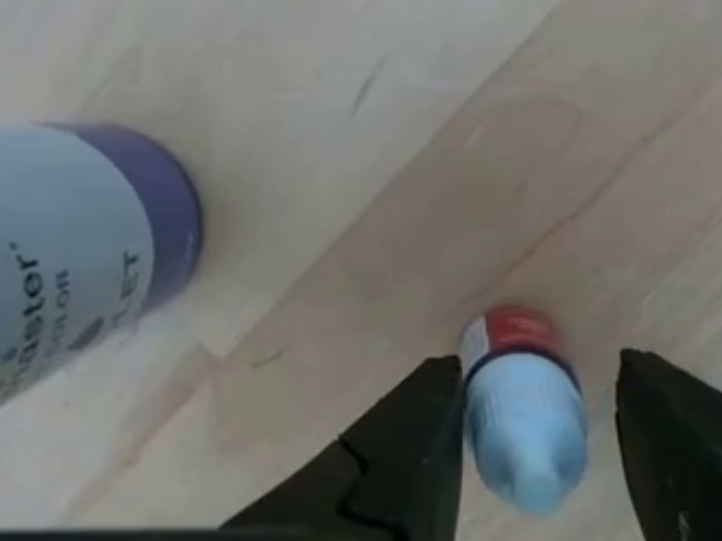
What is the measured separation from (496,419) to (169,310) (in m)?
0.07

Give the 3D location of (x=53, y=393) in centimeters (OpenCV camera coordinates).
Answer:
(-5.7, 2.3, 14.2)

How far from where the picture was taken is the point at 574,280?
0.401 ft

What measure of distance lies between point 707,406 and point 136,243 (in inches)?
3.25

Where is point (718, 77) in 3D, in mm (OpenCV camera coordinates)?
(60, -33, 111)

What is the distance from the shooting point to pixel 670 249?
119 millimetres

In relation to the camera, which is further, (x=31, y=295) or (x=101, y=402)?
(x=101, y=402)

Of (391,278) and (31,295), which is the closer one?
(31,295)

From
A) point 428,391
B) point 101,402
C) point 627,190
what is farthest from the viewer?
point 101,402

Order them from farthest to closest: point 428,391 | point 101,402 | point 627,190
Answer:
point 101,402 → point 627,190 → point 428,391

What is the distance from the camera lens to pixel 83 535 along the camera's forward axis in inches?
1.55

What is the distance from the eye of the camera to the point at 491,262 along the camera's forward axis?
12.4 centimetres

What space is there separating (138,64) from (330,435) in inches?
2.94

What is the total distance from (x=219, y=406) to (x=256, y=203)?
0.129 feet

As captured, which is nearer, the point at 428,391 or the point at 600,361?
the point at 428,391

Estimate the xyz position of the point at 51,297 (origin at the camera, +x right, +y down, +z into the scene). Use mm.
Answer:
(-37, 3, 93)

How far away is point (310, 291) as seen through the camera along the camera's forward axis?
0.13 metres

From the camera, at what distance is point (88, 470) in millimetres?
145

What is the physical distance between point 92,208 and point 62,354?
20 mm

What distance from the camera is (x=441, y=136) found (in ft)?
0.39

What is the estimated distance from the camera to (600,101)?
0.376 feet

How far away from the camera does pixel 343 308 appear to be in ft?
0.43

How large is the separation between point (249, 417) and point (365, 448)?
2.66 inches
